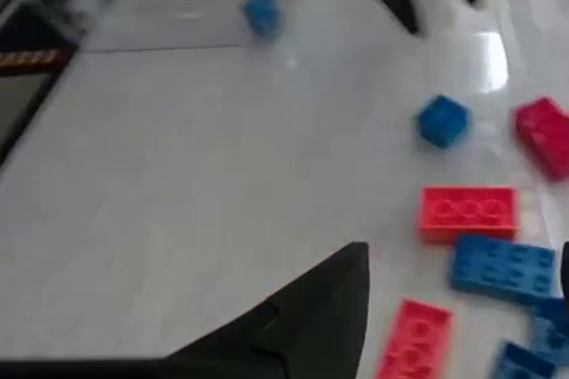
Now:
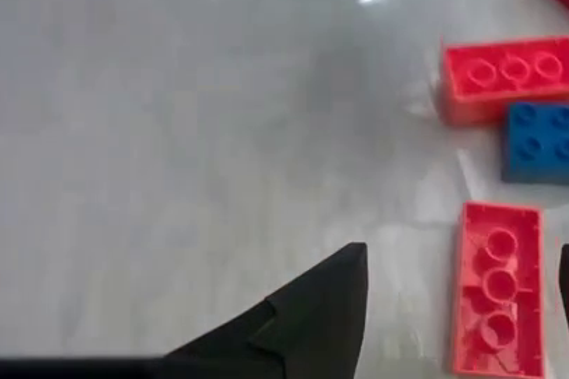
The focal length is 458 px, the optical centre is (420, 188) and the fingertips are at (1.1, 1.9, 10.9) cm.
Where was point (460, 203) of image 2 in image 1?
[400, 298]
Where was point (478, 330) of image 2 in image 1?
out of view
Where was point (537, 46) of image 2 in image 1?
[487, 193]
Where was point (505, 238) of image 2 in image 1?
[424, 328]
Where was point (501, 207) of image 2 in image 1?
[427, 305]
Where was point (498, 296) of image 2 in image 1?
[410, 366]
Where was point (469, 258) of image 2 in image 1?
[395, 337]
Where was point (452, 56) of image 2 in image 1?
[426, 194]
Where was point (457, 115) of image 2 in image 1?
[423, 238]
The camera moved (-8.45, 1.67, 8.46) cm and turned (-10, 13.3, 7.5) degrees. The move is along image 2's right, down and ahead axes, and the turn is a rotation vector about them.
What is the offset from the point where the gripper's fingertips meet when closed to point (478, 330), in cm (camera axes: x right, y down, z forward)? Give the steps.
Match in image 1: out of view, so can't triangulate
Depth by eye ≈ 16.3 cm
Right of the camera = (x − centre x) × depth ÷ focal length = (478 − 420) × 16.3 ÷ 458 = 2.1 cm
Down from the camera = (y − centre y) × depth ÷ focal length = (330 − 188) × 16.3 ÷ 458 = 5.1 cm
Offset = (right, down, depth) − fingertips = (2.1, 5.1, 16.3) − (1.1, 1.9, 10.9) = (1.0, 3.2, 5.4) cm
Between the fingers? no
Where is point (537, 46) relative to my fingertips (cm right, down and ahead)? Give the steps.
Match in image 1: (487, 193)
Lens distortion: small
Corrected for the turn = (487, 193) rotated by (10, -13.3, -7.5) degrees = (375, 111)
Shift in x = 375 − 537 = -162 px
Pixels from centre = 375 − 420 = -45 px
Depth = (focal length × move right − pixels from centre × move ahead) ÷ shift = (458 × (-8.45) − (-45) × 8.46) ÷ (-162) = (-3870.1 − (-380.7)) ÷ (-162) = -3489.4 ÷ (-162) = 21.5 cm
Right of the camera = (x − centre x) × depth ÷ focal length = (537 − 420) × 21.5 ÷ 458 = 5.5 cm
Down from the camera = (y − centre y) × depth ÷ focal length = (46 − 188) × 21.5 ÷ 458 = -6.7 cm
Offset = (right, down, depth) − fingertips = (5.5, -6.7, 21.5) − (1.1, 1.9, 10.9) = (4.4, -8.6, 10.6) cm
Between the fingers? no
